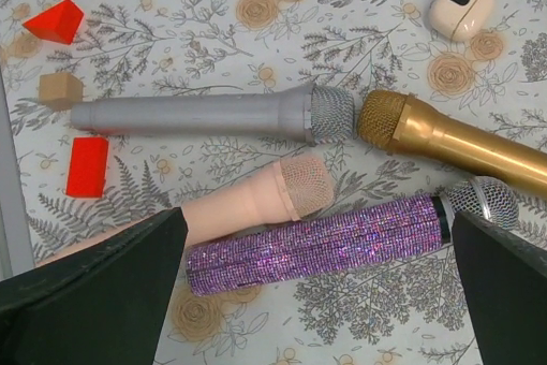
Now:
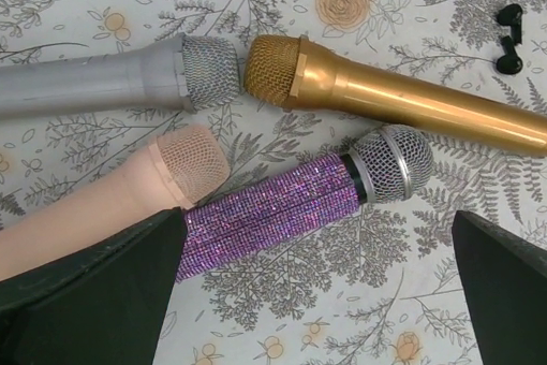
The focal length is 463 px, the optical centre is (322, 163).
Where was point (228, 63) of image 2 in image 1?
[346, 107]
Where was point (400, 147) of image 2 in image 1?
[485, 193]
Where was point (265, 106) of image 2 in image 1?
[372, 151]
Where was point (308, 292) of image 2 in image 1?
[386, 321]
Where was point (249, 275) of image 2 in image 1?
[335, 293]
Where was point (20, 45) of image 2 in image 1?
[197, 84]
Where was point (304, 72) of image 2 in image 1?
[407, 120]
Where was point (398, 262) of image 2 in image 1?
hidden
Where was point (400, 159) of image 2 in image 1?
[484, 203]
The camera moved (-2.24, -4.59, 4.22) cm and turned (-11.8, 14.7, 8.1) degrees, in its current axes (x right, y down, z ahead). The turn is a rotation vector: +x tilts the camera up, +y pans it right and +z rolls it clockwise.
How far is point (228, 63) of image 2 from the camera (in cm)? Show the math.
Match in image 1: (346, 107)
Lens distortion: small
Without the rotation = (346, 107) rotated by (11.8, -14.7, -8.1) degrees = (208, 9)
Shift in y = 9 - 63 = -54 px
Pixels from centre = 9 - 163 = -154 px
Depth = (focal length * move down - pixels from centre * move ahead) / shift = (463 * (-4.59) - (-154) * 4.22) / (-54) = (-2125.17 - (-649.88)) / (-54) = -1475.29 / (-54) = 27.3 cm
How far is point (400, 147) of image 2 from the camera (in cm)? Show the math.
Match in image 1: (485, 193)
Lens distortion: small
Without the rotation = (485, 193) rotated by (11.8, -14.7, -8.1) degrees = (357, 84)
Shift in y = 84 - 147 = -63 px
Pixels from centre = 84 - 163 = -79 px
Depth = (focal length * move down - pixels from centre * move ahead) / shift = (463 * (-4.59) - (-79) * 4.22) / (-63) = (-2125.17 - (-333.38)) / (-63) = -1791.79 / (-63) = 28.4 cm
